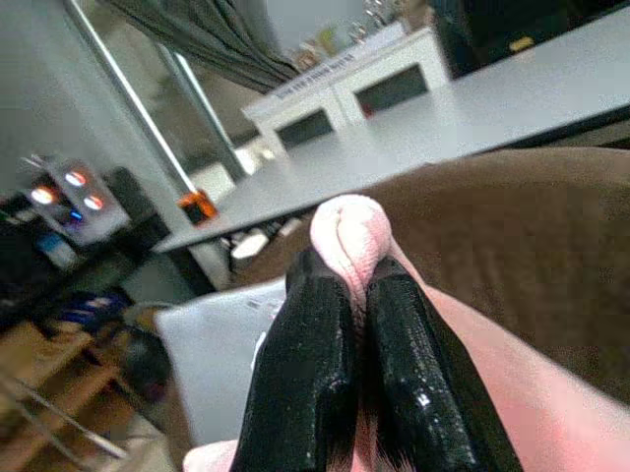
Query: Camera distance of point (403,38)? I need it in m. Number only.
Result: 1.130
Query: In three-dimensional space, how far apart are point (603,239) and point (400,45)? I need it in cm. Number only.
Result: 90.9
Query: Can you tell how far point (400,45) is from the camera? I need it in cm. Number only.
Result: 114.3
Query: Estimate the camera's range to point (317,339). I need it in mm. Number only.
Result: 62
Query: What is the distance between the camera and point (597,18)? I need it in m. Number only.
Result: 0.930
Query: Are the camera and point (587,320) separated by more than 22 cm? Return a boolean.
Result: true
